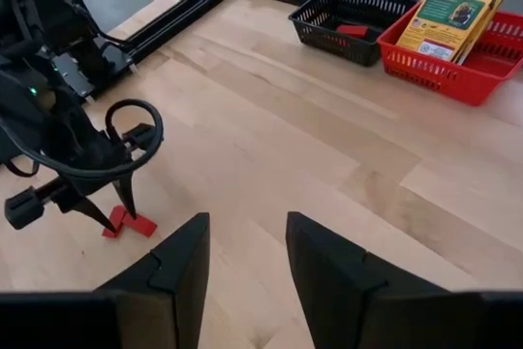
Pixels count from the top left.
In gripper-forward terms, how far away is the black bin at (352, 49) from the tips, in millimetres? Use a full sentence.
Only counting the approach direction, the black bin at (352, 49) is forward of the fingertip plane by 405 mm.
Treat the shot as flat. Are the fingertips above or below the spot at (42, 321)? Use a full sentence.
The fingertips appear above the spot at (42, 321) in the shot.
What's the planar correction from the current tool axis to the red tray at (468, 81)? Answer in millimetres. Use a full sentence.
In the gripper's own frame, pointing the fingers straight at the red tray at (468, 81) calls for a shift of 279 mm to the right and 26 mm up.
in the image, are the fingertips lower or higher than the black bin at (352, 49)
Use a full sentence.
In the image, the fingertips appear lower than the black bin at (352, 49).
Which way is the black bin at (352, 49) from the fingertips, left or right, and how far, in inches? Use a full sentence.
Measured left/right from the fingertips, the black bin at (352, 49) sits 7.2 in to the right.
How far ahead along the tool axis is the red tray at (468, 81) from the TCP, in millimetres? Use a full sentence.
The remaining forward travel before the fingers are even with the red tray at (468, 81) is 286 mm.
